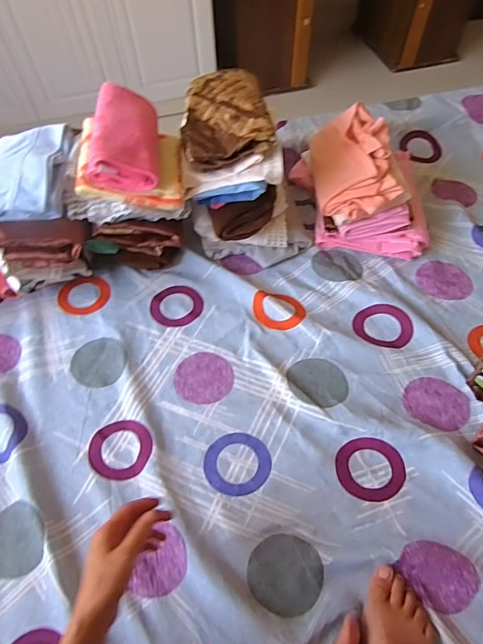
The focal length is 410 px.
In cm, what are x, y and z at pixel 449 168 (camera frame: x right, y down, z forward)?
(45.5, -33.4, 90.5)

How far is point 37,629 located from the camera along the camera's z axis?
489 mm

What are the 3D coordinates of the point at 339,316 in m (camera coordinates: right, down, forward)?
(0.170, -0.009, 0.720)

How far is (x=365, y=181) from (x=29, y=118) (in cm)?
136.6

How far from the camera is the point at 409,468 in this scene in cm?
58.4

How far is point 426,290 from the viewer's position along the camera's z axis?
0.748 metres

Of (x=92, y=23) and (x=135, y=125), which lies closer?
(x=135, y=125)

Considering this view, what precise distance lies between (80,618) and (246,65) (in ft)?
5.776

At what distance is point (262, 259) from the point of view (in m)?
0.778

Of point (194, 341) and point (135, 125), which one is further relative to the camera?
point (194, 341)

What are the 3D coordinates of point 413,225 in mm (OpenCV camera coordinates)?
(325, -182, 783)

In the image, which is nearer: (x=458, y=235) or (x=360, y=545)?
(x=360, y=545)

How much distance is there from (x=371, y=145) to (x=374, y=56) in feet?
4.885

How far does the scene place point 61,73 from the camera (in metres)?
1.442

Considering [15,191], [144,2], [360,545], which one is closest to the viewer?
[360,545]

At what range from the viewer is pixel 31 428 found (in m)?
0.620

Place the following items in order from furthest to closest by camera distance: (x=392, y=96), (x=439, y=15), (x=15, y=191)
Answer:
(x=392, y=96) > (x=439, y=15) > (x=15, y=191)

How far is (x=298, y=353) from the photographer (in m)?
0.687

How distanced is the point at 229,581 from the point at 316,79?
1878mm

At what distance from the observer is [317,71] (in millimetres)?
1778

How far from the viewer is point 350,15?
1.958 meters

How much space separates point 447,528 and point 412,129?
2.718 feet

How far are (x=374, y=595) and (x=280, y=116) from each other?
1.721 m
